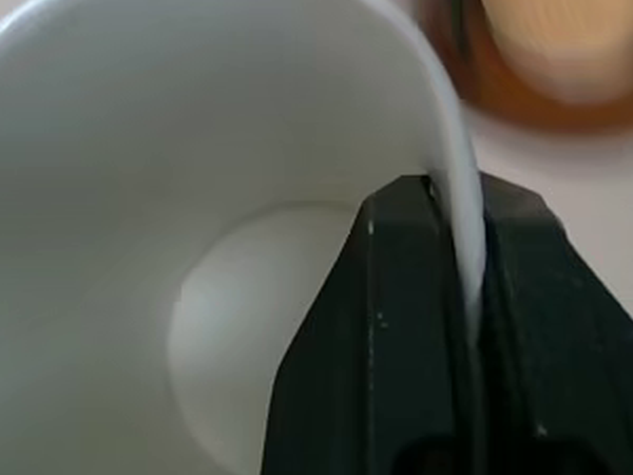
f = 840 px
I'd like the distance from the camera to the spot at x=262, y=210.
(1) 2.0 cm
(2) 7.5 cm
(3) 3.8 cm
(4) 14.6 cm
4
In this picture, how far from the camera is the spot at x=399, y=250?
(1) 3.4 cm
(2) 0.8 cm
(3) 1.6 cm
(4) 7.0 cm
4
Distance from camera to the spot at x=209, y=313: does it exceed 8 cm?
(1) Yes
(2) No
1
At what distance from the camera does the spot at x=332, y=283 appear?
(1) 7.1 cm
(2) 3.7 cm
1
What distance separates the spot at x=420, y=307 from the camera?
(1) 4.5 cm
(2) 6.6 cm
2
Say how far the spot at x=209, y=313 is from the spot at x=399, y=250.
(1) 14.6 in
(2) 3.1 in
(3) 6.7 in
2
